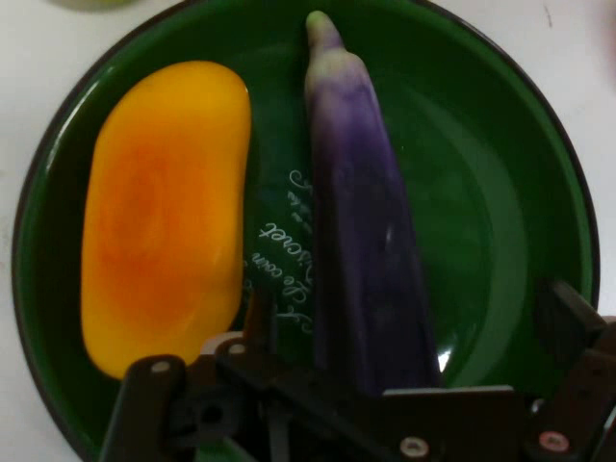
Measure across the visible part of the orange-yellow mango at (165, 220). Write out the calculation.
True size ≈ 5.9 cm
Edges: (84, 216), (242, 225)
Size in pixels = √((242 − 84)² + (225 − 216)²) = 158 px
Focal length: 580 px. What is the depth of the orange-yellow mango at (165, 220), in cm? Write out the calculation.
Distance from the camera = focal length × true size ÷ size in pixels = 580 × 5.9 ÷ 158 = 21.7 cm
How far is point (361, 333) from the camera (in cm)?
20.2
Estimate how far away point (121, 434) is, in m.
0.105
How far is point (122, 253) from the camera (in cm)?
21.3
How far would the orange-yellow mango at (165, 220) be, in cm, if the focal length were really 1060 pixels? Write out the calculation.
Distance from the camera = focal length × true size ÷ size in pixels = 1060 × 5.9 ÷ 158 = 39.6 cm
